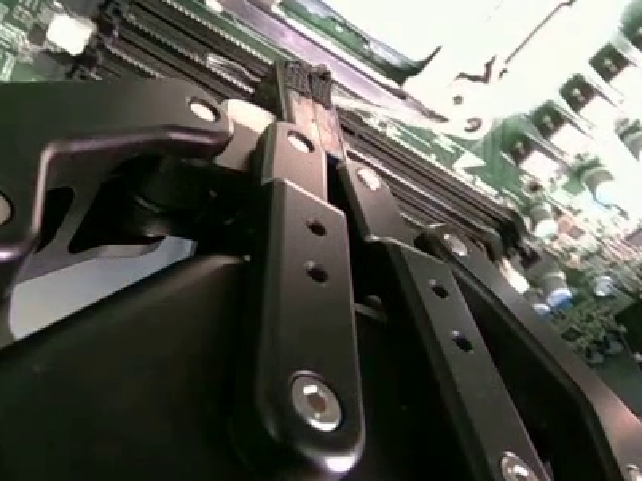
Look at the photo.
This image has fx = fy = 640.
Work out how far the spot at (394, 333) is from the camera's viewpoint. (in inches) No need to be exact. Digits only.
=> 4
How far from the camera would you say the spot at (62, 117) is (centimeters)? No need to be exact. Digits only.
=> 9
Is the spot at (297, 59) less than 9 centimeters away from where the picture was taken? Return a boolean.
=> false
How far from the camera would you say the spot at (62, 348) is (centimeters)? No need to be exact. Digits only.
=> 7
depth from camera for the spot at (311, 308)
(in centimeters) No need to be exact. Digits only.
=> 8
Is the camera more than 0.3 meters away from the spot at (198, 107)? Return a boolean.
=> false
